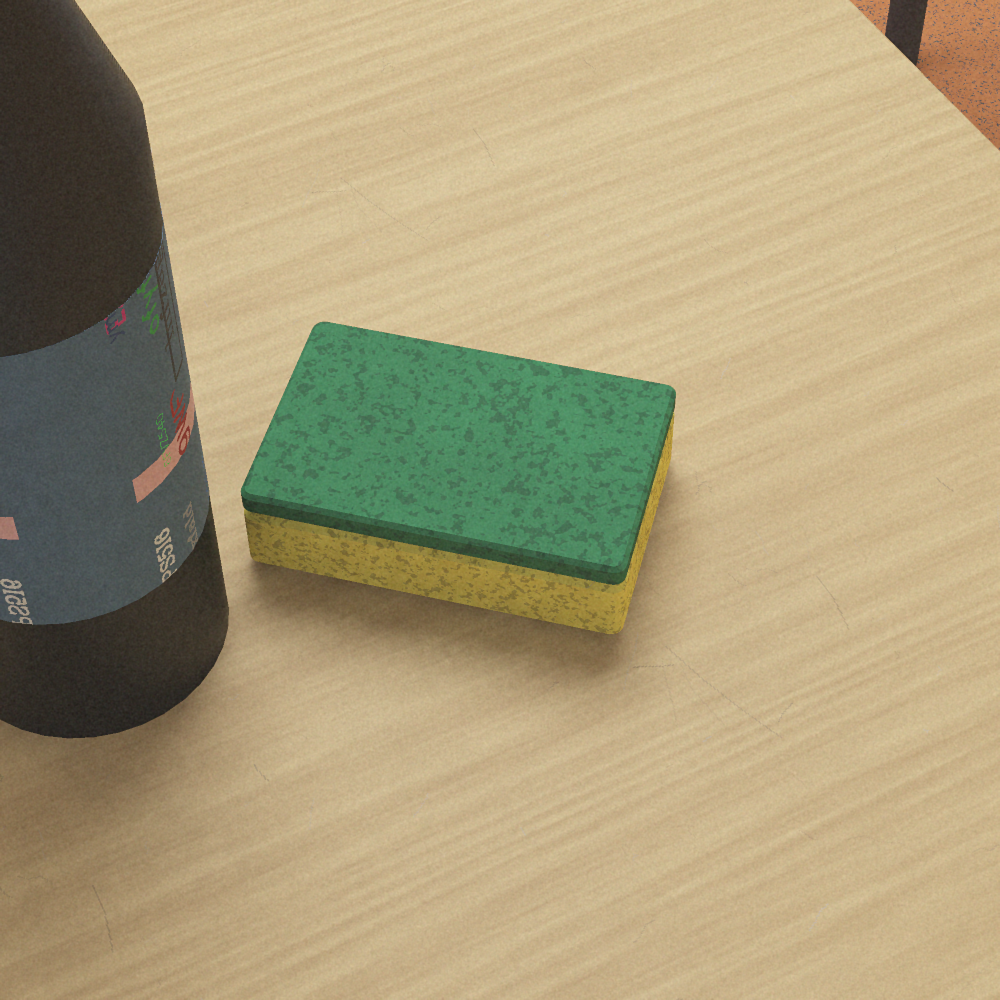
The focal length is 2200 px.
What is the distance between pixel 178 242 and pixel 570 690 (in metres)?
0.169

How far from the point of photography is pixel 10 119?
34.8 cm

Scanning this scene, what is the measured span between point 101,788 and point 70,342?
0.380 ft

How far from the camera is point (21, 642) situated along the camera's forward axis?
0.437 m

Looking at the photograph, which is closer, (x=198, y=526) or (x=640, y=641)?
(x=198, y=526)

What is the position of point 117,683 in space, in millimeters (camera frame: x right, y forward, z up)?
(-78, 450, -38)

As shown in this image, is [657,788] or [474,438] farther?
[474,438]

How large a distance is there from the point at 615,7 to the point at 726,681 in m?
0.232

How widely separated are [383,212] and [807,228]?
108 millimetres

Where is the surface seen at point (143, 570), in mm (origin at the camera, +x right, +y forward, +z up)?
(-70, 430, -14)

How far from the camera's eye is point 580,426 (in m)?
0.484

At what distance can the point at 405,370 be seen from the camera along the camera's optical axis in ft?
1.626

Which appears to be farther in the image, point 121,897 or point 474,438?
point 474,438

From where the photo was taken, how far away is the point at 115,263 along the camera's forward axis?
1.229 feet

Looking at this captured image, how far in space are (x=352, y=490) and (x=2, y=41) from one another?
0.507ft

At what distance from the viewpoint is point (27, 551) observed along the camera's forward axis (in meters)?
0.414

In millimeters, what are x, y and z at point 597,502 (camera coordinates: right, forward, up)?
(21, 470, -1)

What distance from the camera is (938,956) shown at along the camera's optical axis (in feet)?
1.402

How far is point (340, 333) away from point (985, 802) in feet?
0.580

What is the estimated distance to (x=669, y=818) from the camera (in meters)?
0.448

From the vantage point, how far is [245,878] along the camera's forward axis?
0.440 metres
